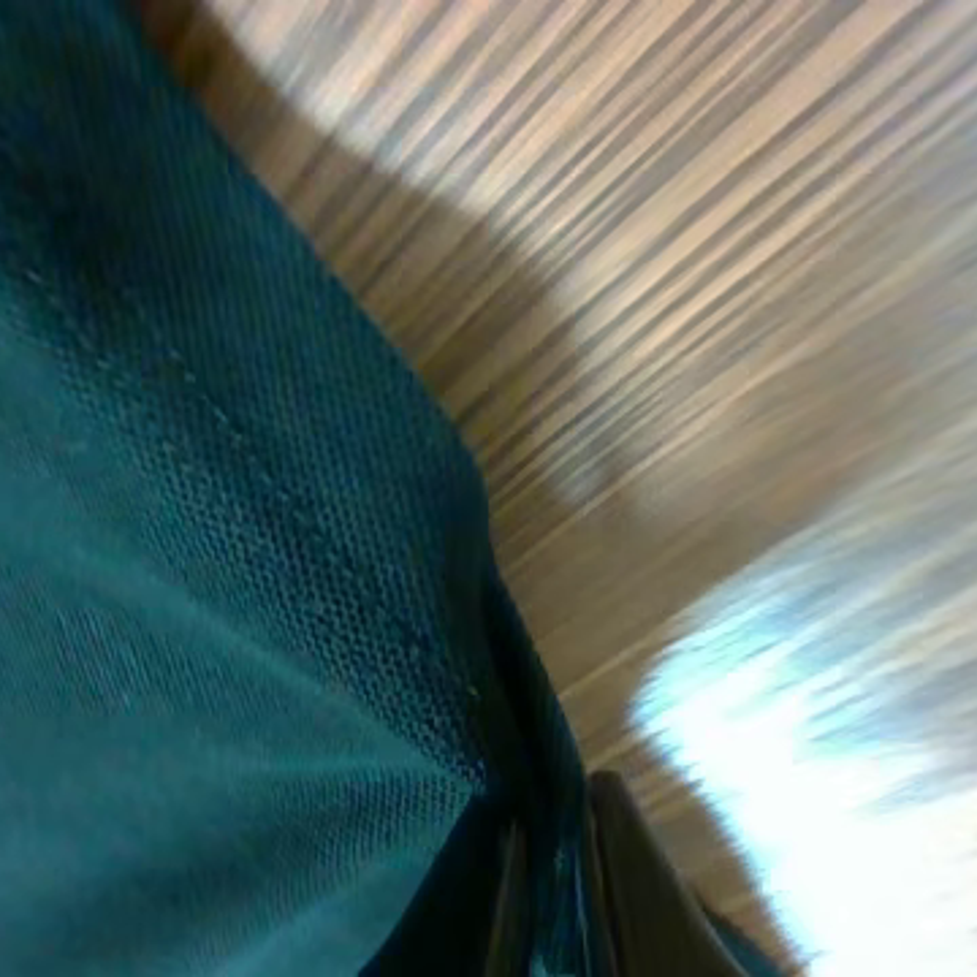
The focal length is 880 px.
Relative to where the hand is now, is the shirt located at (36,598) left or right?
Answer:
left
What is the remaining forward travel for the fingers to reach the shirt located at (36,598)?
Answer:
1.4cm
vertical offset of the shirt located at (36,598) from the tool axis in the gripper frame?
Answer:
up 1.8cm
